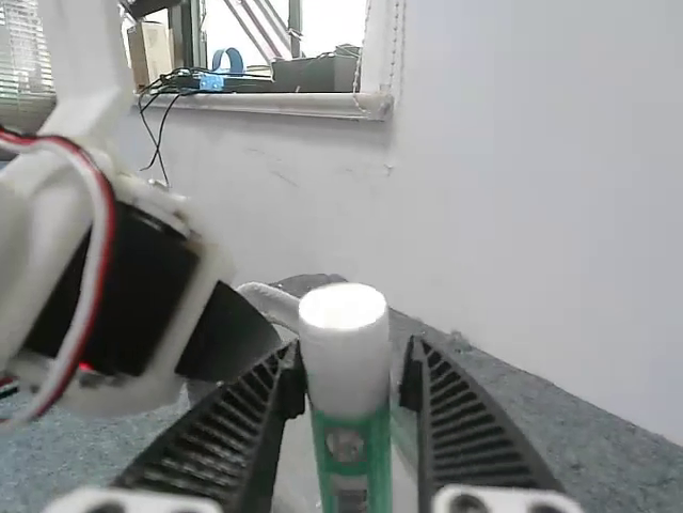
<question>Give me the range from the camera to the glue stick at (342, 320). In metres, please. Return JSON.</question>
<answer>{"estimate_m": 0.110}</answer>
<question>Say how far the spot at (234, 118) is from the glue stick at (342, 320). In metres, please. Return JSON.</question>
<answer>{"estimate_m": 0.991}</answer>
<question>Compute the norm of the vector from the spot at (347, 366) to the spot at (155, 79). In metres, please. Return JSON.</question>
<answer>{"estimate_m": 1.684}</answer>
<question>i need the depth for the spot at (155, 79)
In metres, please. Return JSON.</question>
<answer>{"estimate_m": 1.554}</answer>
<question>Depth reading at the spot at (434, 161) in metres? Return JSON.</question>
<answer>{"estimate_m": 0.601}</answer>
